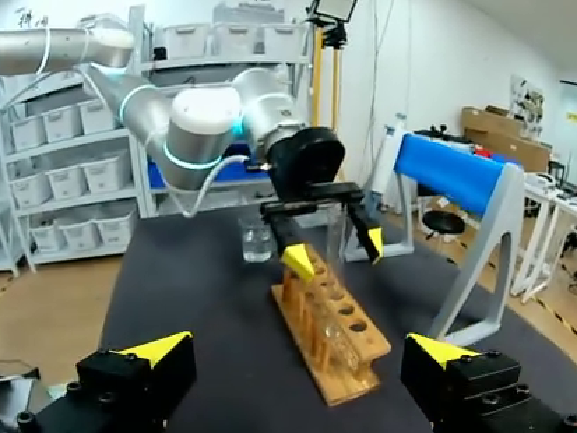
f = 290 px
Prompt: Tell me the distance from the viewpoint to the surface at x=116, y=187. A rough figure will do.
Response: Maybe 71 in.

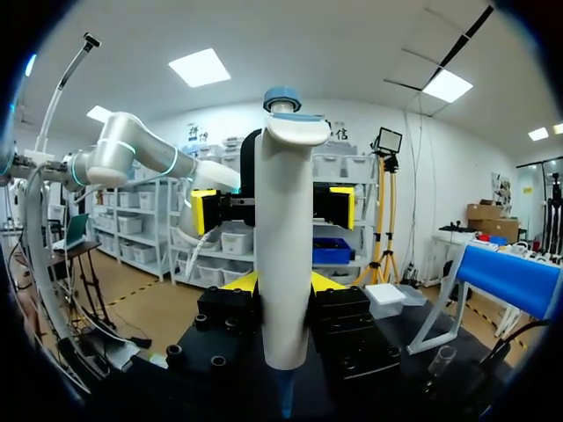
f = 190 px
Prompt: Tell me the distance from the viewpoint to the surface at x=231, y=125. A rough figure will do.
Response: Maybe 96 in.

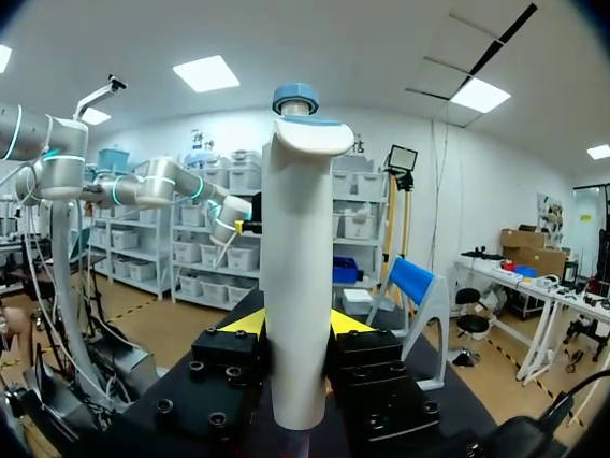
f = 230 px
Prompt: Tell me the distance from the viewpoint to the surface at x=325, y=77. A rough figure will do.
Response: Maybe 80 in.

